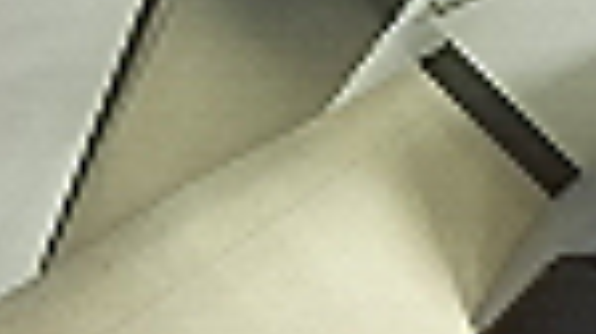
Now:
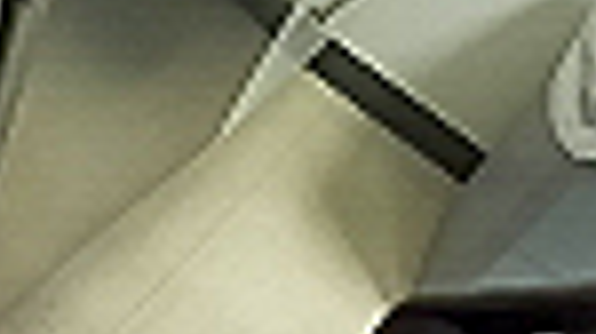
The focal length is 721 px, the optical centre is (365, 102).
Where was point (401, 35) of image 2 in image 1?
[515, 45]
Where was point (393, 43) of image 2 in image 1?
[506, 52]
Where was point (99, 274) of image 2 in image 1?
[204, 210]
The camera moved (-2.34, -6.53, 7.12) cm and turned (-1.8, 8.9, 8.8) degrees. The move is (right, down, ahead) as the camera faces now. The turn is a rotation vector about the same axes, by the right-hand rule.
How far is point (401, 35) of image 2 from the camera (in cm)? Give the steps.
Same point in image 1: (515, 45)
Lens distortion: small
Without the rotation = (515, 45) rotated by (1.8, -8.9, -8.8) degrees = (390, 10)
Disparity in y = 10 − 35 = -25 px
Pixels from centre = 10 − 102 = -92 px
Depth = (focal length × move down − pixels from centre × move ahead) ÷ disparity = (721 × (-6.53) − (-92) × 7.12) ÷ (-25) = (-4708.13 − (-655.04)) ÷ (-25) = -4053.09 ÷ (-25) = 162.1 cm
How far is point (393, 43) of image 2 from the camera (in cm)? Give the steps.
Same point in image 1: (506, 52)
Lens distortion: small
Without the rotation = (506, 52) rotated by (1.8, -8.9, -8.8) degrees = (382, 18)
Disparity in y = 18 − 43 = -25 px
Pixels from centre = 18 − 102 = -84 px
Depth = (focal length × move down − pixels from centre × move ahead) ÷ disparity = (721 × (-6.53) − (-84) × 7.12) ÷ (-25) = (-4708.13 − (-598.08)) ÷ (-25) = -4110.05 ÷ (-25) = 164.4 cm
